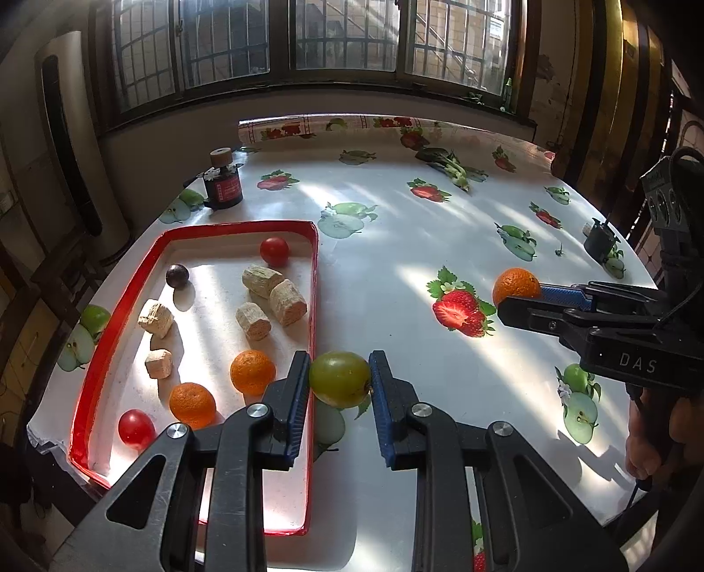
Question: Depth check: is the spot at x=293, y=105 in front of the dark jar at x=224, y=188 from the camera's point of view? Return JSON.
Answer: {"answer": false}

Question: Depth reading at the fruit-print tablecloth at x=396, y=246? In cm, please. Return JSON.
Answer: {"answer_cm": 32.4}

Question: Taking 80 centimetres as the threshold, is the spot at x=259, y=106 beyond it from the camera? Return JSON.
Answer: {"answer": true}

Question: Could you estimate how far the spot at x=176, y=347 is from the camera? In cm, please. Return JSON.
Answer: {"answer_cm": 21.6}

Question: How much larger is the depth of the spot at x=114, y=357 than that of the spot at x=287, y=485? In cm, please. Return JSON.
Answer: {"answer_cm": 4.6}

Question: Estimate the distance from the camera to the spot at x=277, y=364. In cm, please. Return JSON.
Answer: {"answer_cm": 21.4}

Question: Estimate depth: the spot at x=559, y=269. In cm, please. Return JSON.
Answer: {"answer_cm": 30.7}

